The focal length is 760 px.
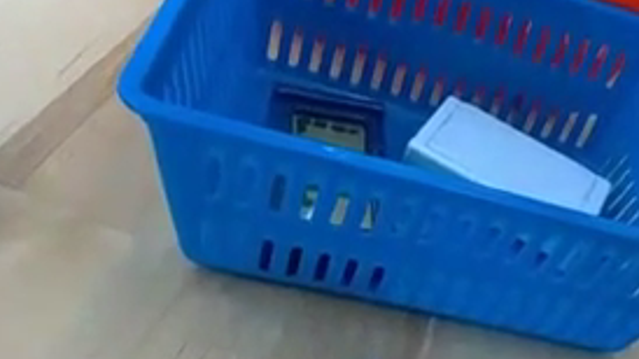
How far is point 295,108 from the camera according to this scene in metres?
0.23

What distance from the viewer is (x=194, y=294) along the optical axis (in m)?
0.20

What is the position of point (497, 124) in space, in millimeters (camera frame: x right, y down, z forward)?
(58, -18, 244)

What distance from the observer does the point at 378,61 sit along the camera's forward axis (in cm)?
26.2

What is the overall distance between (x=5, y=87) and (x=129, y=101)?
99 mm

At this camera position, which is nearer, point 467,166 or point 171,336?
point 171,336

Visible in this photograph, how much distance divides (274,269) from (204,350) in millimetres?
26

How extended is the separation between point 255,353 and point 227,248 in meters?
0.03

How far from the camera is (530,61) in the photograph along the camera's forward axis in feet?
0.83

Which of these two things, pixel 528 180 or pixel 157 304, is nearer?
pixel 157 304

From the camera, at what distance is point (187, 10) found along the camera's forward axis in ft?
0.61

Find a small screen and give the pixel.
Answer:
[322, 124]

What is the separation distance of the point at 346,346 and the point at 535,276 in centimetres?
5.2

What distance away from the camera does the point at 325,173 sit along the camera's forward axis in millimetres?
160

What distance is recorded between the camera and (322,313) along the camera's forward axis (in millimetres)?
200

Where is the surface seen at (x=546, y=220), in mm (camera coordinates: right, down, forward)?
(49, 8, 159)

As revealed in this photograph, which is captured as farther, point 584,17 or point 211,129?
point 584,17

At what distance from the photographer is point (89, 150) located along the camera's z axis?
228 millimetres

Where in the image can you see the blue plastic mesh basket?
(427, 134)
